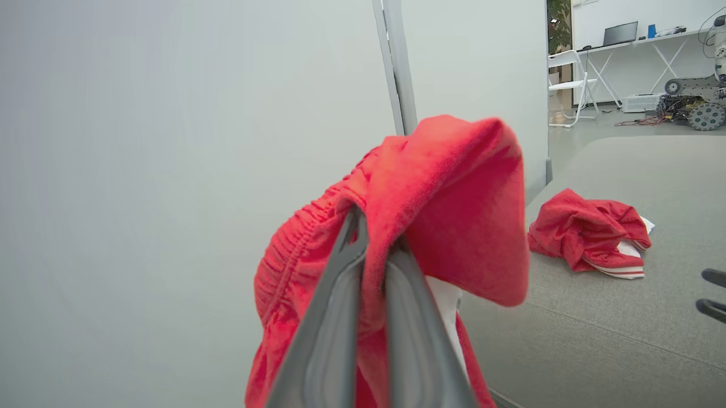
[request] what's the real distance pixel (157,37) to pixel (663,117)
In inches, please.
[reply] 152.9 in
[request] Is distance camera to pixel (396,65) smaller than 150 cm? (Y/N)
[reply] Y
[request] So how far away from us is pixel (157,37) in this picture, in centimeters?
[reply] 34.9 cm
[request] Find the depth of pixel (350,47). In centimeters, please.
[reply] 54.7 cm
